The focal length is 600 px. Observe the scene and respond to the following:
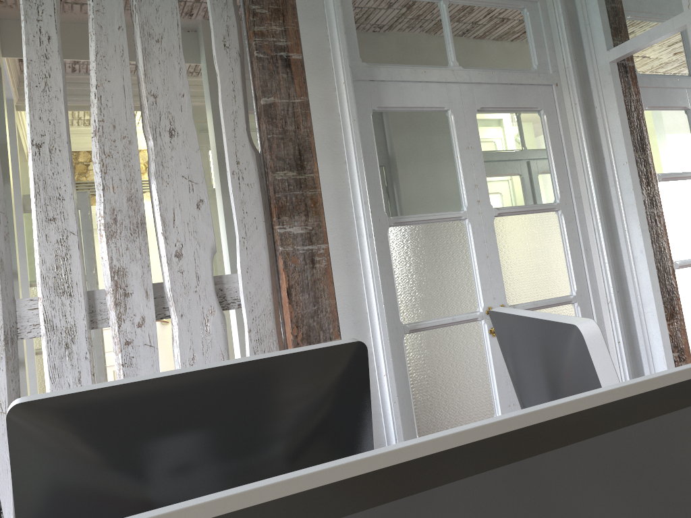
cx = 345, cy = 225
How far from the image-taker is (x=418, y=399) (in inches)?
88.2

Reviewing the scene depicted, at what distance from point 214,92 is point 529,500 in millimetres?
3497

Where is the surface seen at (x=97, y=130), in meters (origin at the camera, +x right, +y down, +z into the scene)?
(-0.79, -0.30, 1.90)

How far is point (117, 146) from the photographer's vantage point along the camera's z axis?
1.91 m

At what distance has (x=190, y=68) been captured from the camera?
426cm

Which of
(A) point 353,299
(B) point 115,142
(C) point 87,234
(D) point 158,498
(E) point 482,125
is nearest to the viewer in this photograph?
(D) point 158,498

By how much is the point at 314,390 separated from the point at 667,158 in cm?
279

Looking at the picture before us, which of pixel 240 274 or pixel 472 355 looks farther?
pixel 472 355

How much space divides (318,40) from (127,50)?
2.23 ft

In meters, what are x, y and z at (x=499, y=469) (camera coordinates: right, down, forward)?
(0.08, 0.12, 0.30)

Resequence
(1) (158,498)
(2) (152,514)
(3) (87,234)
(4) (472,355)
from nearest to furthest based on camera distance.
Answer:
(2) (152,514) < (1) (158,498) < (4) (472,355) < (3) (87,234)

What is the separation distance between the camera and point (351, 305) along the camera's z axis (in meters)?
2.12

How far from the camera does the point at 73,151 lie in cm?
516

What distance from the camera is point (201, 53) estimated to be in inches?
144

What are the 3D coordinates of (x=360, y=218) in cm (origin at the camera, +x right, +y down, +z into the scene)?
(5, -2, 217)

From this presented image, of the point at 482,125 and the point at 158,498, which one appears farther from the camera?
the point at 482,125

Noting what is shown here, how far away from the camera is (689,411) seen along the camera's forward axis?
357 millimetres

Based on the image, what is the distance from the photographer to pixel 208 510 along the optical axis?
0.79 feet

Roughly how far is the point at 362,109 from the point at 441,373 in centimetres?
106

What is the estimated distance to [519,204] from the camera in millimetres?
2582

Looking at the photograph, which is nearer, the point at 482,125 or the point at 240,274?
the point at 240,274

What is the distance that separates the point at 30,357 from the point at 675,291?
3598mm

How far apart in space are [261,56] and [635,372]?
81.6 inches
